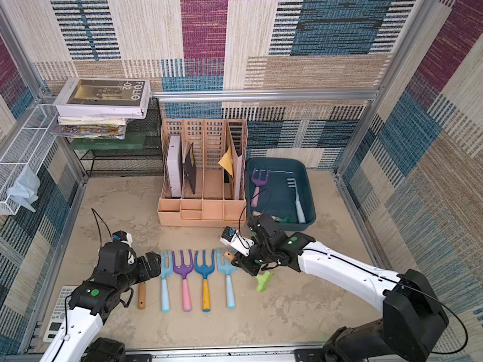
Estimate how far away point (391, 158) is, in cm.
93.9
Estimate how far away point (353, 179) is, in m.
1.180
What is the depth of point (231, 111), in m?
1.048
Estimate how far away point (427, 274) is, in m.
0.802
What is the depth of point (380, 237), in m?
1.017
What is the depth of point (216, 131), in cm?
111.8
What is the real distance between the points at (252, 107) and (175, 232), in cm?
56.6
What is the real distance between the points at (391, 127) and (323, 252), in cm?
65.6
